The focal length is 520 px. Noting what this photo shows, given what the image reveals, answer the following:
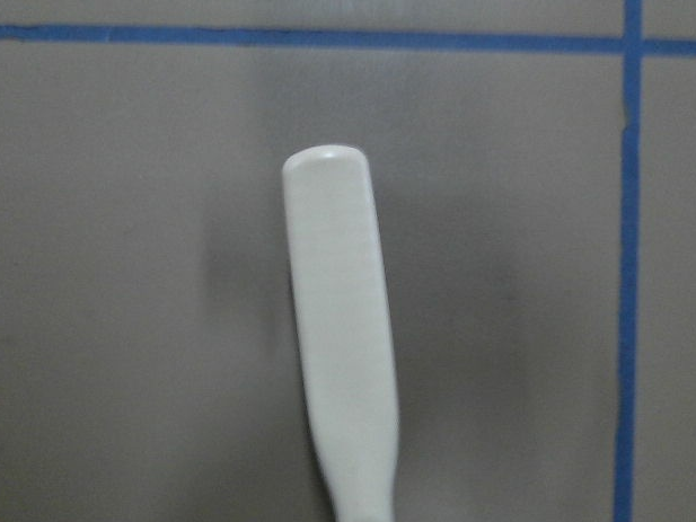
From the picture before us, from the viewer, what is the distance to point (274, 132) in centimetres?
28.6

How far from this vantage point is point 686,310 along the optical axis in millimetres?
279

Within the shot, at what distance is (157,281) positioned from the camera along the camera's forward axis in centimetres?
28.3

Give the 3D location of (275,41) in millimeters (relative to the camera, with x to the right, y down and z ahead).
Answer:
(-40, -122, 288)

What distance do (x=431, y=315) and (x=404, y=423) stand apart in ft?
0.20

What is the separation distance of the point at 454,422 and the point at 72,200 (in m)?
0.24

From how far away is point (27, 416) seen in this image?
28.0 cm

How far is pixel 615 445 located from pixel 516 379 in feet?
0.21

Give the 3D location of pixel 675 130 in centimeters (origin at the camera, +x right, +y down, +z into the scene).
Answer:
(17.9, -7.2, 28.4)

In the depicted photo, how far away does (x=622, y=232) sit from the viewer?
28.1 centimetres

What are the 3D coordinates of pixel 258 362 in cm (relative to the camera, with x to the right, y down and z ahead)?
(-4.8, 5.5, 28.1)

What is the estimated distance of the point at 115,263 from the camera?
0.28 metres

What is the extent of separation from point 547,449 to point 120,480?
0.748ft

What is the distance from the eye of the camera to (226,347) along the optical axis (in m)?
0.28

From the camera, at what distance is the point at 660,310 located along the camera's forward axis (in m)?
0.28

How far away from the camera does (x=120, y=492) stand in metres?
0.28

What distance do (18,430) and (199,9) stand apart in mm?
249

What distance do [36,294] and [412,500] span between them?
0.755 ft
